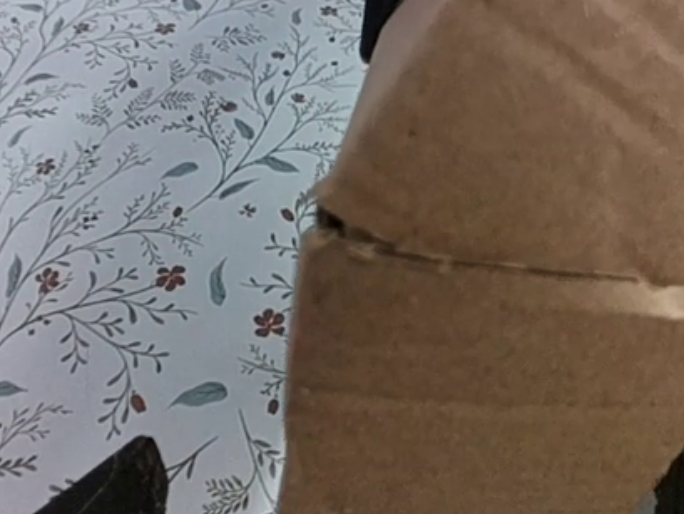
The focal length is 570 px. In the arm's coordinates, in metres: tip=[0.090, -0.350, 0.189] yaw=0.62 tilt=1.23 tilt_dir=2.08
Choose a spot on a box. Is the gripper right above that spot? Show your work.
Box: at (532, 303)
Where the gripper would land: (411, 481)
Gap right in the picture ≈ -0.007 m, ignoring height (the point only appears right of the landing spot because of the viewpoint)
Gap up in the picture ≈ 0.000 m
Picture right, in the arm's axes = (cos(yaw), sin(yaw)) = (cos(0.62), sin(0.62)) = (0.814, 0.581)
Picture up, in the arm's axes = (-sin(yaw), cos(yaw)) = (-0.581, 0.814)
Move = gap right * picture right + gap up * picture up = -0.007 * (0.814, 0.581) + 0.000 * (-0.581, 0.814) = (-0.006, -0.004) m
Goal = tip + move = (0.090, -0.350) + (-0.006, -0.004) = (0.084, -0.354) m
Length of the move = sqrt((-0.006)^2 + (-0.004)^2) = 0.007 m
Lined up (within 0.02 m)? 0.007 < 0.02, so yes
